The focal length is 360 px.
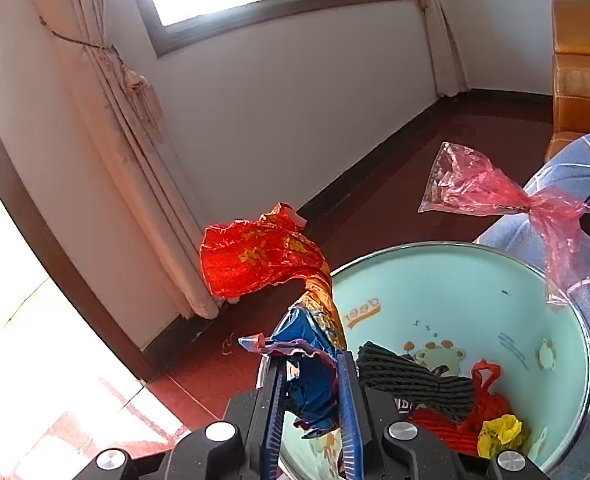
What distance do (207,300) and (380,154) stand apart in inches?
49.11

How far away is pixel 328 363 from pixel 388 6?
215.9cm

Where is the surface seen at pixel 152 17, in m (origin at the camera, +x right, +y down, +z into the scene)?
(-0.424, -0.669, 0.858)

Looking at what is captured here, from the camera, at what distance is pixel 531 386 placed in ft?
0.77

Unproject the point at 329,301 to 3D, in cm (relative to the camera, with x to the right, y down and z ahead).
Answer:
(1.6, 2.7, 15.9)

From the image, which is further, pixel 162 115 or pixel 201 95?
pixel 201 95

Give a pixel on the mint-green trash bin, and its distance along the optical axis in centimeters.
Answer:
[455, 289], 29.1 centimeters

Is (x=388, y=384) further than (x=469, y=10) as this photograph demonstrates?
No

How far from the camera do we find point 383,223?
1.45 meters

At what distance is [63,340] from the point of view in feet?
4.86

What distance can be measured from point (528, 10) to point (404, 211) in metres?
1.82

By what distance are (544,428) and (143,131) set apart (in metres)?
0.94

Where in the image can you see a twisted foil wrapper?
(263, 260)

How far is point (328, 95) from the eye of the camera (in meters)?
1.49

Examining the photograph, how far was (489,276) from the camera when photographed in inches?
10.30

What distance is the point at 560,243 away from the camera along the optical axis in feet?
0.53

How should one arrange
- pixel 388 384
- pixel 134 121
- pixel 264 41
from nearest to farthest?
pixel 388 384, pixel 134 121, pixel 264 41

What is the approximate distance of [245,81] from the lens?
45.95 inches

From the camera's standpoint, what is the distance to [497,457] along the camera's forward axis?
59 millimetres
